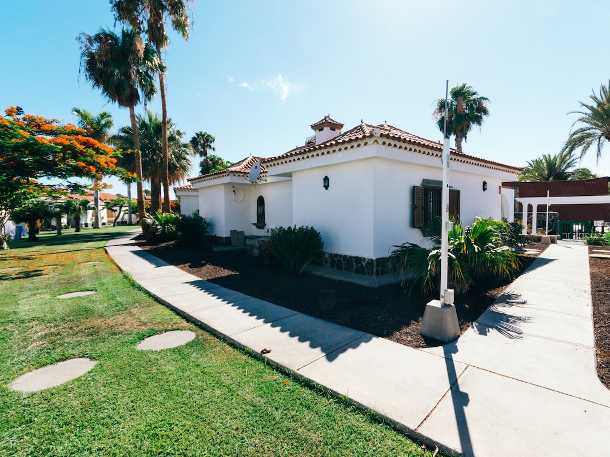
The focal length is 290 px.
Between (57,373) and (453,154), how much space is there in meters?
10.6

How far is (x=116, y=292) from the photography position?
297 inches

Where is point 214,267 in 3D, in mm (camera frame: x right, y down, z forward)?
(-3206, 1390, 10462)

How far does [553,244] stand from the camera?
14.6m

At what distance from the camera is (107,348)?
433 centimetres

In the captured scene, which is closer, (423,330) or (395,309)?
(423,330)

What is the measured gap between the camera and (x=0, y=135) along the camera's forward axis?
9.62 m

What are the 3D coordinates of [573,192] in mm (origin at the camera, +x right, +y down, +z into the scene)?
(23681, -3191, 25143)

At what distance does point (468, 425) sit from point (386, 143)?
6223 millimetres

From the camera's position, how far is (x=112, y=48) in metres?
16.6

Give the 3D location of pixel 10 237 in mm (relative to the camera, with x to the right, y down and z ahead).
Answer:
(-25173, 761, 25679)

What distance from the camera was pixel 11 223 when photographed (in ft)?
85.8

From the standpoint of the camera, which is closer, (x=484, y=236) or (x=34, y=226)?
(x=484, y=236)

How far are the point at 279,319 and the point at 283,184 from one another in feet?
26.4

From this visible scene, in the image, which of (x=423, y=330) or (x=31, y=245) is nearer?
(x=423, y=330)

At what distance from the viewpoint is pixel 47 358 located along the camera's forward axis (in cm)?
409

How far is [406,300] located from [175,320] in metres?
4.60

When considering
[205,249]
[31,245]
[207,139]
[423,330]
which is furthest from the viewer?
[207,139]

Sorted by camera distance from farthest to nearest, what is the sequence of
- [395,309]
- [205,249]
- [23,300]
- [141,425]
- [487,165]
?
1. [205,249]
2. [487,165]
3. [23,300]
4. [395,309]
5. [141,425]

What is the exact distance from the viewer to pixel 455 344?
4167mm

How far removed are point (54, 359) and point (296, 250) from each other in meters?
5.52

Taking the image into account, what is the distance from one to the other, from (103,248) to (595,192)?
37277 millimetres

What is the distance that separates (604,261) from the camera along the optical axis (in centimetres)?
964
